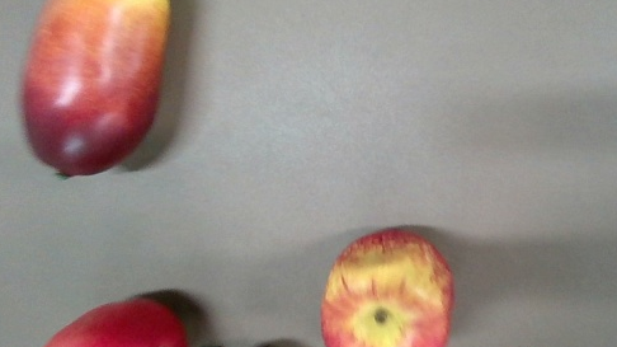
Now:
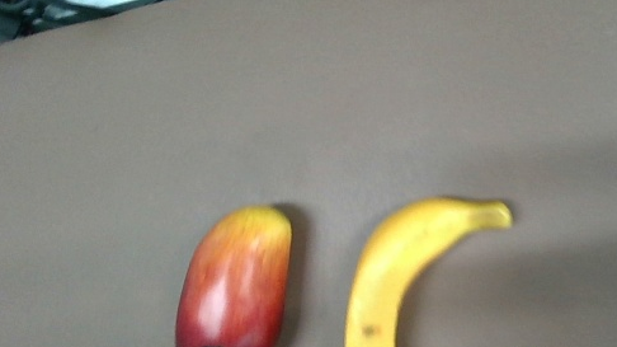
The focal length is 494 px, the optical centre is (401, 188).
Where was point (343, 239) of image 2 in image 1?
[236, 25]
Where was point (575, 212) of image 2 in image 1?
[503, 16]
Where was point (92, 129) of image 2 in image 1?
out of view
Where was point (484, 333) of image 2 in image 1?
[383, 147]
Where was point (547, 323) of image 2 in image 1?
[454, 142]
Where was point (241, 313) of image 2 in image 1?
[97, 80]
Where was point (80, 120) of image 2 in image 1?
out of view
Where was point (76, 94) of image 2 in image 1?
out of view
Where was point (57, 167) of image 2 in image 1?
out of view
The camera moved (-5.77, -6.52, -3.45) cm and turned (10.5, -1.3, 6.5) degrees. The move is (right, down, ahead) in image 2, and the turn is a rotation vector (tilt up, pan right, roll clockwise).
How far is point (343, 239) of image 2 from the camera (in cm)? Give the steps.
In image 1: (236, 25)
Lens distortion: small
Without the rotation = (236, 25) rotated by (-10.5, 1.3, -6.5) degrees = (243, 139)
Disparity in x = 243 - 343 = -100 px
Pixels from centre = 243 - 401 = -158 px
Depth = (focal length * move right - pixels from centre * move ahead) / disparity = (494 * (-5.77) - (-158) * (-3.45)) / (-100) = (-2850.38 - 545.1) / (-100) = -3395.48 / (-100) = 34.0 cm
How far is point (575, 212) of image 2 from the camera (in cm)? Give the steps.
In image 1: (503, 16)
Lens distortion: small
Without the rotation = (503, 16) rotated by (-10.5, 1.3, -6.5) degrees = (495, 101)
Disparity in y = 101 - 212 = -111 px
Pixels from centre = 101 - 188 = -87 px
Depth = (focal length * move down - pixels from centre * move ahead) / disparity = (494 * (-6.52) - (-87) * (-3.45)) / (-111) = (-3220.88 - 300.15) / (-111) = -3521.03 / (-111) = 31.7 cm
